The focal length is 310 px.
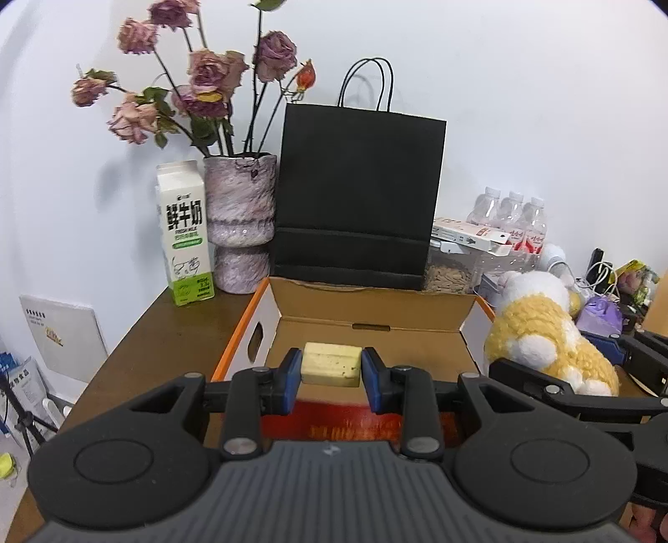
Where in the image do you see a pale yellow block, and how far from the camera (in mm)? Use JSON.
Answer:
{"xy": [330, 363], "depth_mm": 139}

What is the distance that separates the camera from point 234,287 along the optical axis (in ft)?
1.757

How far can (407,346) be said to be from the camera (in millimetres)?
442

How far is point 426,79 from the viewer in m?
0.484

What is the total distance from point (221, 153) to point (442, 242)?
0.390 metres

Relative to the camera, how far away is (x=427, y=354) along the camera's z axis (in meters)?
0.425

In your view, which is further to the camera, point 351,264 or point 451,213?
point 451,213

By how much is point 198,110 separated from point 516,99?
597mm

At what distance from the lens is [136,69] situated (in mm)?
449

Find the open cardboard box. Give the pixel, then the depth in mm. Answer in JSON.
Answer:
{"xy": [367, 329], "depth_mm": 472}

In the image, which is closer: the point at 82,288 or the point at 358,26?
the point at 358,26

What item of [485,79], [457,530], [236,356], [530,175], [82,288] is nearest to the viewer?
[457,530]

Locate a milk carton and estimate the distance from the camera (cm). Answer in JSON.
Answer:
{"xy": [186, 234], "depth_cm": 45.0}

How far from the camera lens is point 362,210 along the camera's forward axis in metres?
0.484

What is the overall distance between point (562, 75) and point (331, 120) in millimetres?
571

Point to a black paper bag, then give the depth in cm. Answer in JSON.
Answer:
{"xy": [354, 201], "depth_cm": 47.8}

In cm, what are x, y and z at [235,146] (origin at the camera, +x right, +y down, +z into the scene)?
(-18.4, -24.9, 53.2)

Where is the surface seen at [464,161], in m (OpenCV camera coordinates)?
(0.263, -0.232, 0.551)

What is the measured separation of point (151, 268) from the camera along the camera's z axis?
643mm

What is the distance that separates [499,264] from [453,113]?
0.322 meters

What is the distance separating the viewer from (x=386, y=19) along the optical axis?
1.412 feet
